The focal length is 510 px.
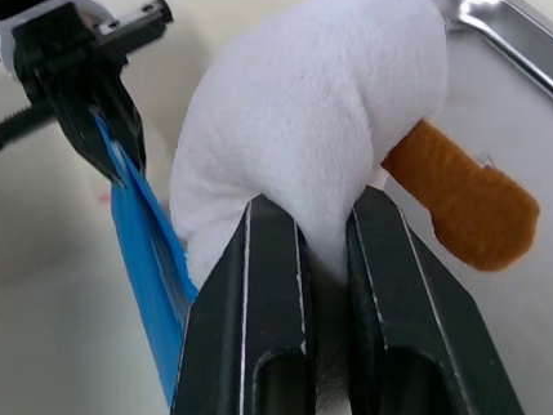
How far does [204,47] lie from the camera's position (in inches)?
14.97

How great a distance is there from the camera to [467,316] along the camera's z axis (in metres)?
0.064

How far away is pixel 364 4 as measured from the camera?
9.4 centimetres

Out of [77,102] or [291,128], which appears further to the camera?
[77,102]

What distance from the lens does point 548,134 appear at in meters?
0.318

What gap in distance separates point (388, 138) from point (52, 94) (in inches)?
8.05

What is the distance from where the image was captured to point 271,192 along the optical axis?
84 millimetres

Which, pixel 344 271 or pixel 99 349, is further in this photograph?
pixel 99 349

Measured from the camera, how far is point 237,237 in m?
0.076

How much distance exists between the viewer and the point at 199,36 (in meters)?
0.389

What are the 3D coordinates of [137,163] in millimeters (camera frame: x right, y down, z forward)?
(-64, -20, 228)

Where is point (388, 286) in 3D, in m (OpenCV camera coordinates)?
(0.014, 0.010, 0.065)

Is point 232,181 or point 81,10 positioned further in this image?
point 81,10

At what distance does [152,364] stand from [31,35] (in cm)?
17.1

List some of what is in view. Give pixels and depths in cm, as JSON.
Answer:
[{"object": "soft white wad", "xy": [312, 106], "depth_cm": 8.3}]

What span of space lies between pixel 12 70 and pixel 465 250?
25.4 centimetres

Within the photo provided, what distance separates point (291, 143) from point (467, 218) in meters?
0.037

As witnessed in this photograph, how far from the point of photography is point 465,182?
94 millimetres
